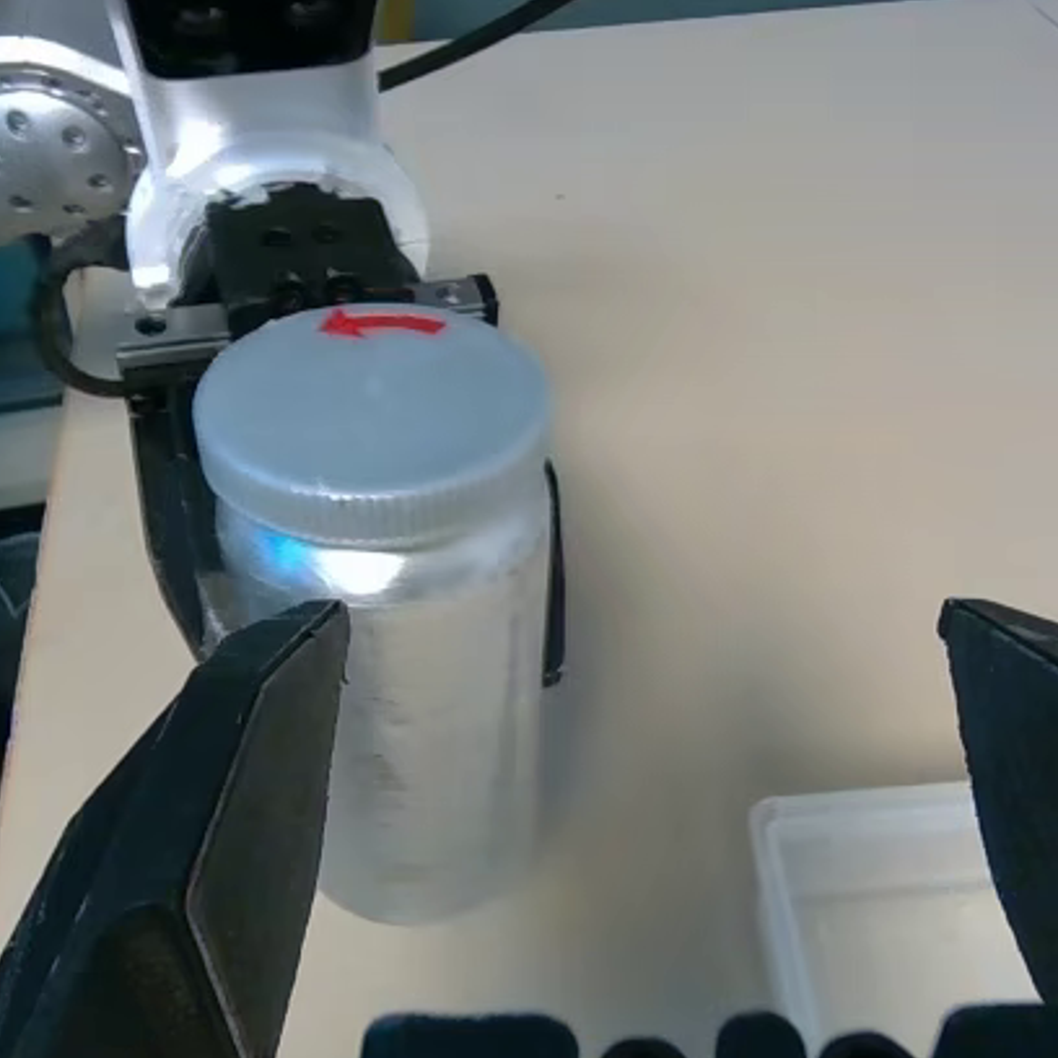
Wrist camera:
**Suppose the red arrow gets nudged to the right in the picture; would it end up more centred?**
yes

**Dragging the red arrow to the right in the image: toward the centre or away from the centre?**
toward the centre

